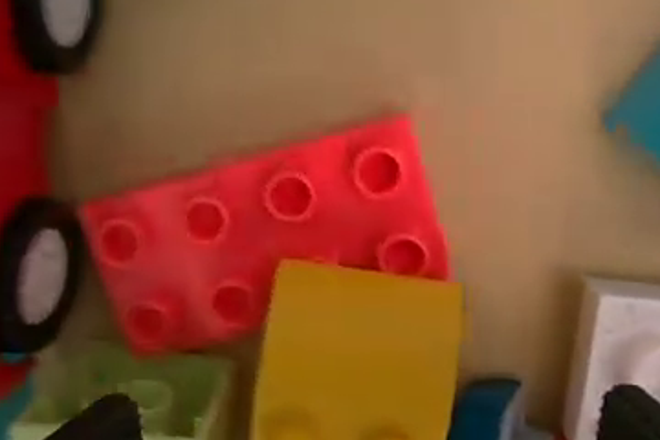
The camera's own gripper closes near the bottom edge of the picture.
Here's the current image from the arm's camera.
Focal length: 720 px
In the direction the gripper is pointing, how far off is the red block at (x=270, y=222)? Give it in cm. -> Around 4.2 cm
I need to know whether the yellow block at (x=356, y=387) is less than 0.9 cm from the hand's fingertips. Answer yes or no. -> No
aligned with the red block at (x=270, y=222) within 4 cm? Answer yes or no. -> Yes
